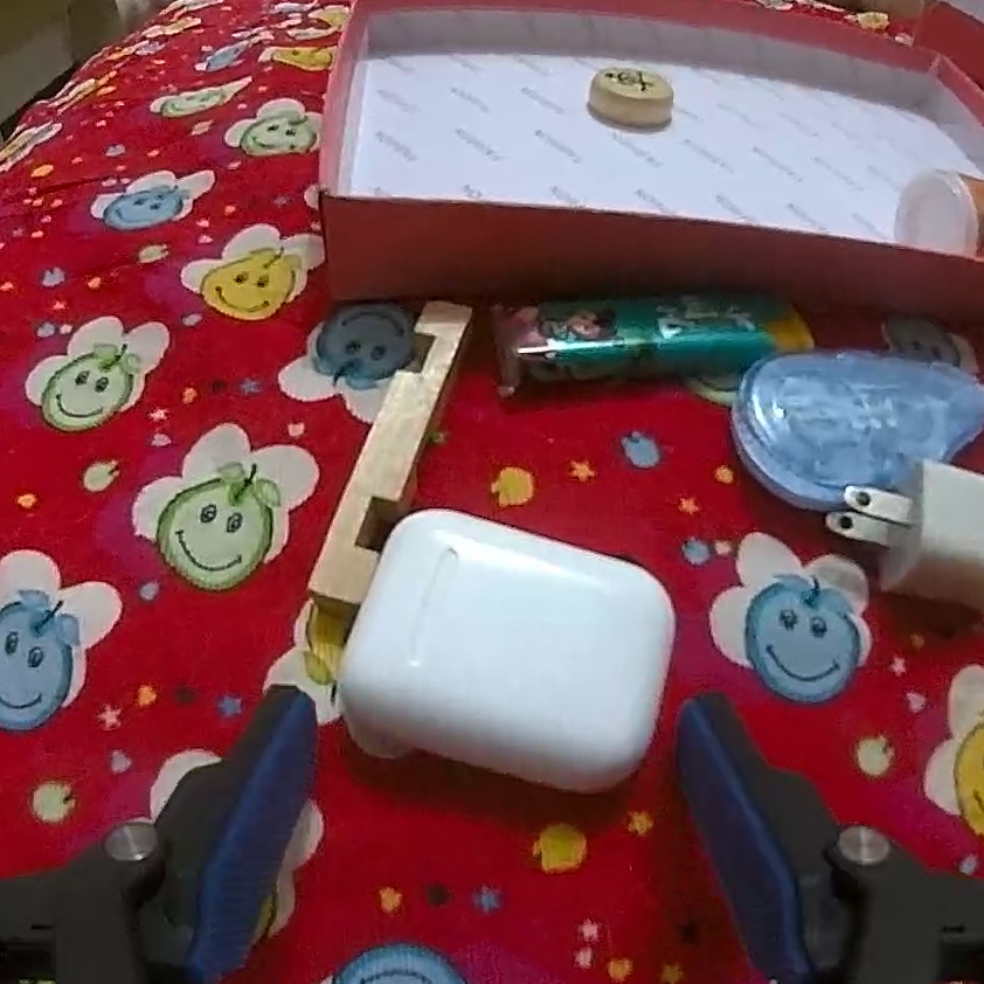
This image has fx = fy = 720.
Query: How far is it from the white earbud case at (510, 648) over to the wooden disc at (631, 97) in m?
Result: About 0.202m
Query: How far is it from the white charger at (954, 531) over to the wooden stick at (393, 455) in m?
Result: About 0.117m
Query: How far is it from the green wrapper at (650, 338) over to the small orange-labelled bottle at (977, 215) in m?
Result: About 0.113m
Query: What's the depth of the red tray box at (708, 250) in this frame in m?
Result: About 0.160m
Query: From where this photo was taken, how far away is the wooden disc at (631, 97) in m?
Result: About 0.217m
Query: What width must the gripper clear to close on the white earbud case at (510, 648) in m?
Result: About 0.054m
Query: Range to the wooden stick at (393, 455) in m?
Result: About 0.144m
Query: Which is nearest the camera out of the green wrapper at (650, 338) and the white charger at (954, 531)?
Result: The white charger
